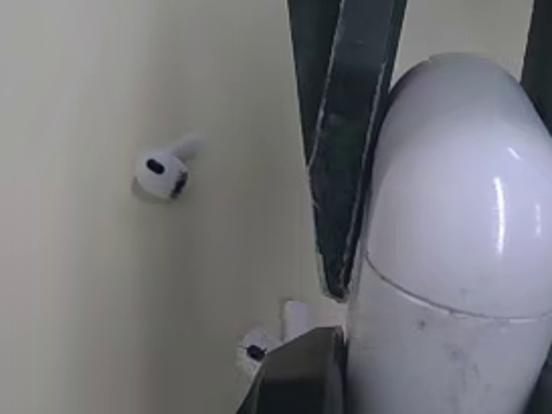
[request] Depth of the surface at <11, 233> from the viewer?
[reply] Its depth is about 0.234m.
[request] depth from camera for the surface at <102, 55>
[reply] Maybe 0.277m.
[request] Depth check: which is nearer the camera, the surface at <85, 249> or the surface at <484, 152>?
[reply] It looks like the surface at <484, 152> is nearer.
[request] Along the viewing direction, how far away is the surface at <160, 186>?
[reply] Looks like 0.239m.
[request] Is the surface at <528, 318> more in the foreground than the surface at <31, 384>?
[reply] Yes
[request] Estimate the true distance between the surface at <102, 55> and the surface at <484, 152>.
[reply] Estimated: 0.224m.
[request] distance from the surface at <11, 233> to the surface at <85, 249>?
[reply] Close to 0.022m.
